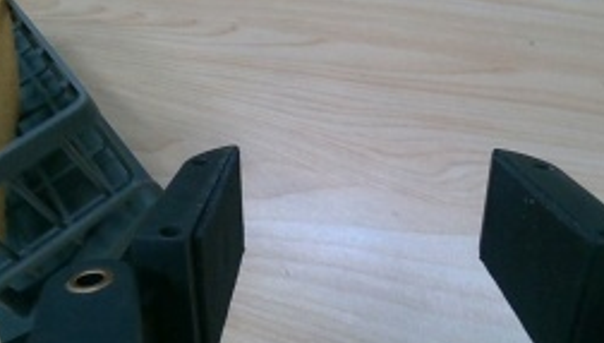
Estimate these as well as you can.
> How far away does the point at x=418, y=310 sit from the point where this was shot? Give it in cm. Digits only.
21.0
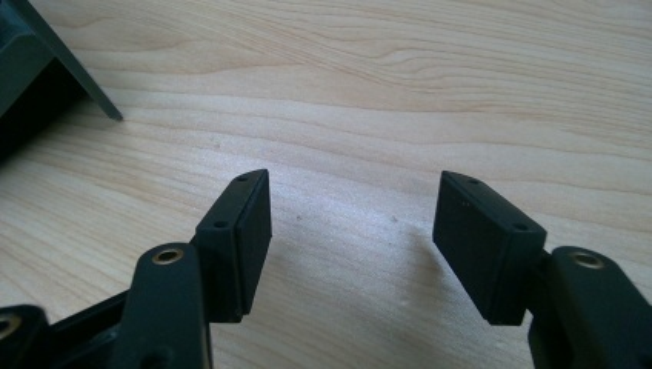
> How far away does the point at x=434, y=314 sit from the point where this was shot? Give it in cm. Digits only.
10.2
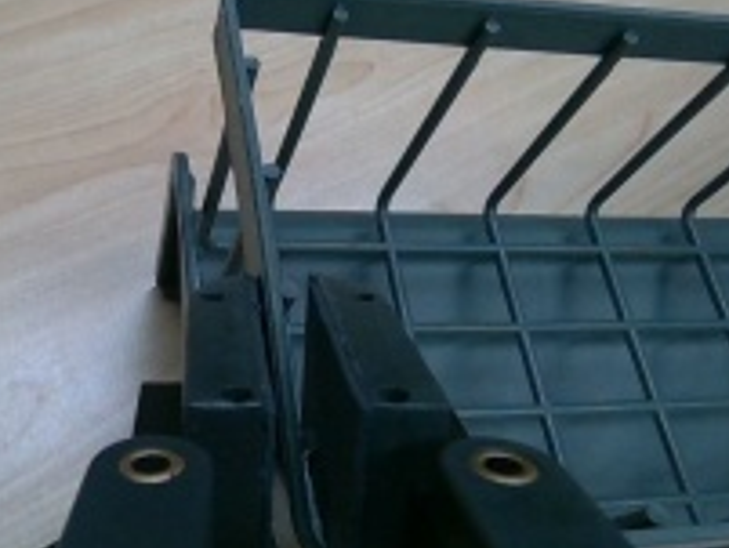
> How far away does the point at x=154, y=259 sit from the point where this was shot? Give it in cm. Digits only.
21.1
